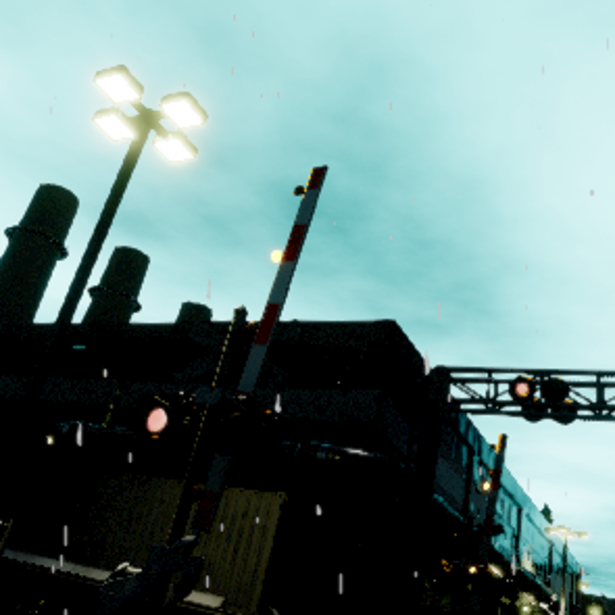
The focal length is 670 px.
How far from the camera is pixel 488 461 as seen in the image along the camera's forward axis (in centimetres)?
3186

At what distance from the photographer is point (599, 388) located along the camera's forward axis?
16573 millimetres

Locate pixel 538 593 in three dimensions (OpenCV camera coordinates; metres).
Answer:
(12.65, 15.52, 36.08)

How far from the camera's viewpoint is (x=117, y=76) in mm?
12267

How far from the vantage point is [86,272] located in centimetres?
1177

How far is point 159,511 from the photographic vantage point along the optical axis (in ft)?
55.6

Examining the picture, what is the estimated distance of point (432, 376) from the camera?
62.7ft

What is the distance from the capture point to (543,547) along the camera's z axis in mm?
44781

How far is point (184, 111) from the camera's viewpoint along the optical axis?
41.8 feet

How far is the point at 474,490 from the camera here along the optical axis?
1171 inches
